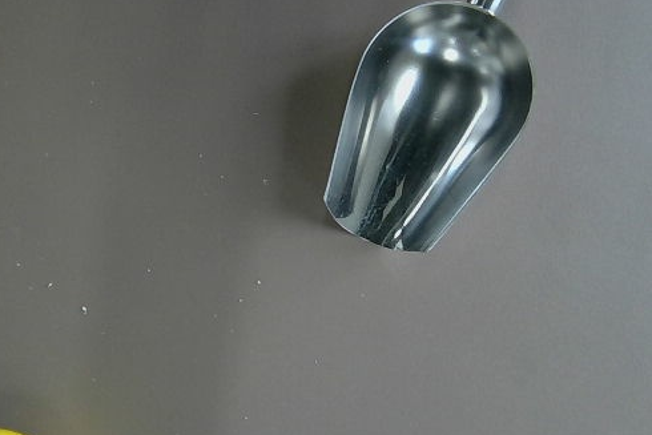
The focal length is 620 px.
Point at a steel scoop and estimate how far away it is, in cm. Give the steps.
Location: (429, 137)
Endpoints: (388, 23), (531, 76)
Size in pixels = sqrt((531 - 388)^2 + (76 - 23)^2) = 153 px
True size: about 8.3 cm
Depth = focal length * true size / size in pixels = 620 * 8.3 / 153 = 33.6 cm
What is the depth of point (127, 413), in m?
0.394
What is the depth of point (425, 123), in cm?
35.9
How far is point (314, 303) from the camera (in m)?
0.386
